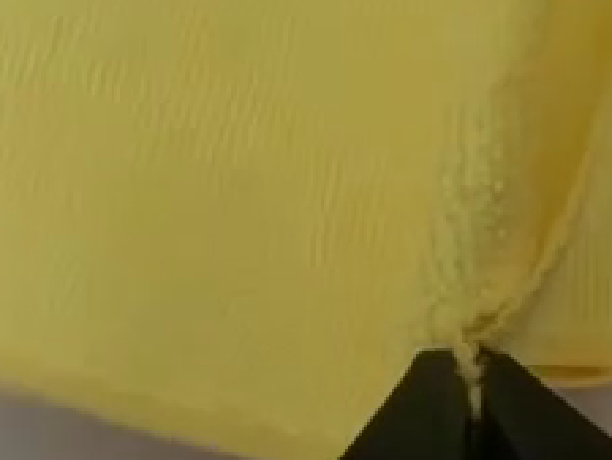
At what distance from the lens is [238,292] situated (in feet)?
0.444

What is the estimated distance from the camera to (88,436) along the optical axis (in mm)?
172

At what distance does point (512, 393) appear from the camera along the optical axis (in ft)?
0.294

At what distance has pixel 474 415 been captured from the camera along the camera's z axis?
0.284 ft

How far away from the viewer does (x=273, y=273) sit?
0.445ft

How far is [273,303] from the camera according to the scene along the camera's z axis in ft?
0.443

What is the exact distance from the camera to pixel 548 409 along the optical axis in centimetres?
8.5
